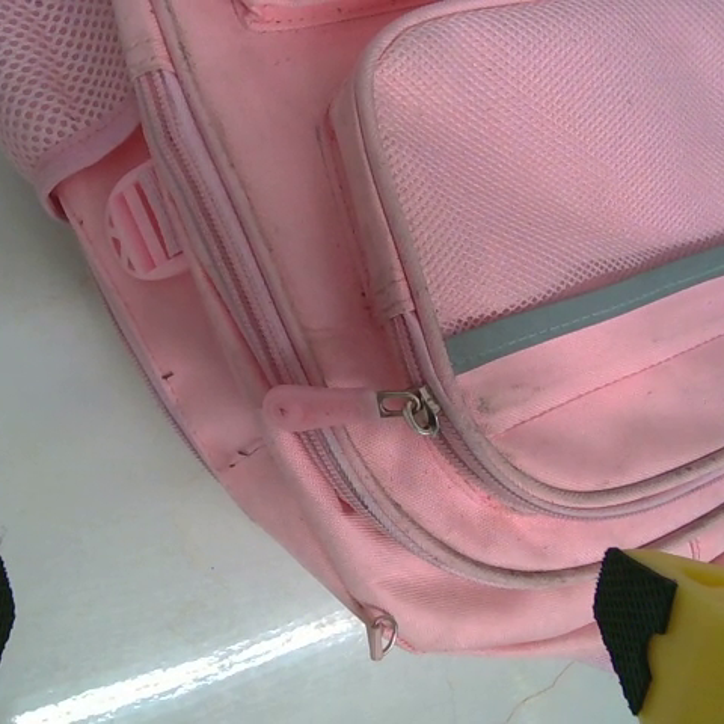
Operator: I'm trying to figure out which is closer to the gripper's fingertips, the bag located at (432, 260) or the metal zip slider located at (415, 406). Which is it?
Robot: the metal zip slider
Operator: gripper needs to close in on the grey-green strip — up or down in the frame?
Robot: up
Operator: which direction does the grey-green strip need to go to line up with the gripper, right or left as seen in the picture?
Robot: left
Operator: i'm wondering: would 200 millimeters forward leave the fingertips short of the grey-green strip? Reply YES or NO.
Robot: NO
